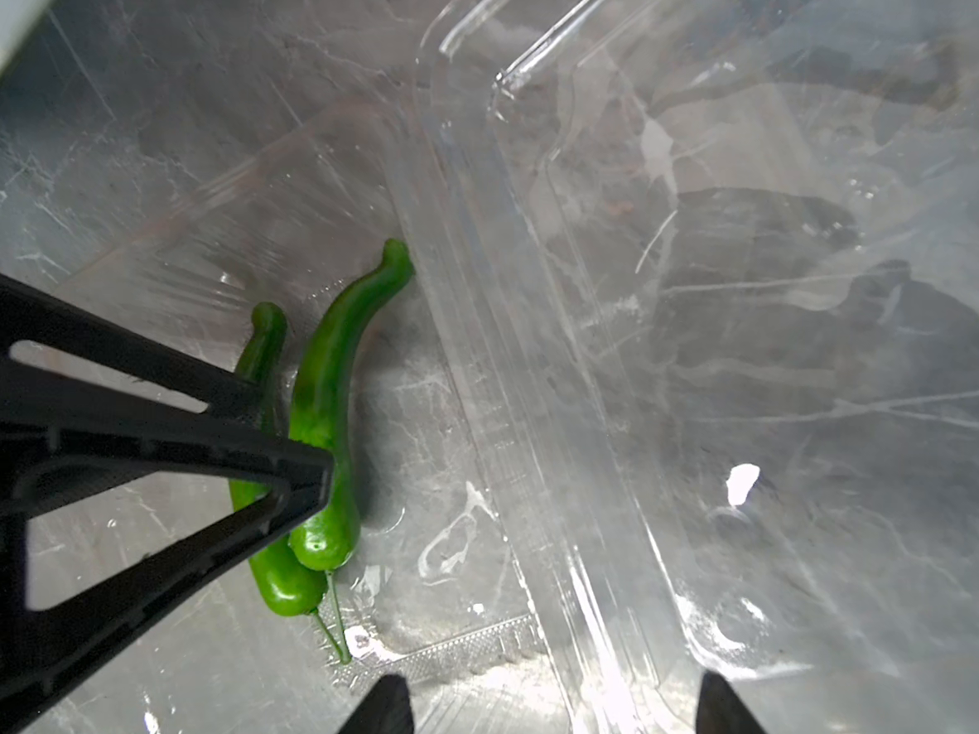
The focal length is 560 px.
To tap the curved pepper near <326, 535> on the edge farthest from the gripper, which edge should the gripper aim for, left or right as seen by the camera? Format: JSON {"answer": "left"}
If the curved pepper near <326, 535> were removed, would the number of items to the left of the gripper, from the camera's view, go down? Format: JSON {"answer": "yes"}
